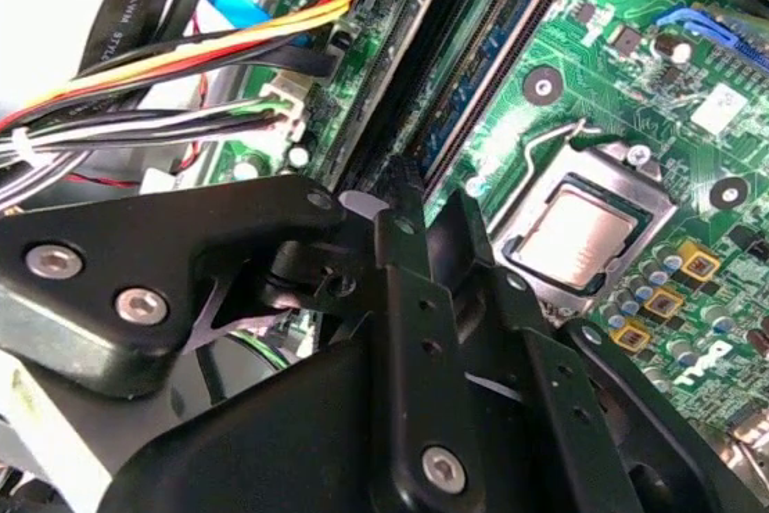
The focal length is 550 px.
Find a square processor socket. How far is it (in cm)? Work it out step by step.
Pixel: (578, 236)
Opposite edges: (552, 279), (598, 200)
Apparent size = sqrt((598 - 552)^2 + (279 - 200)^2) = 91 px
True size: about 3.2 cm
Depth = focal length * true size / apparent size = 550 * 3.2 / 91 = 19.3 cm
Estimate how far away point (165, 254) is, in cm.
8.2
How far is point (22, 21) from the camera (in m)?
0.18
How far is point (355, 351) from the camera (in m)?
0.09
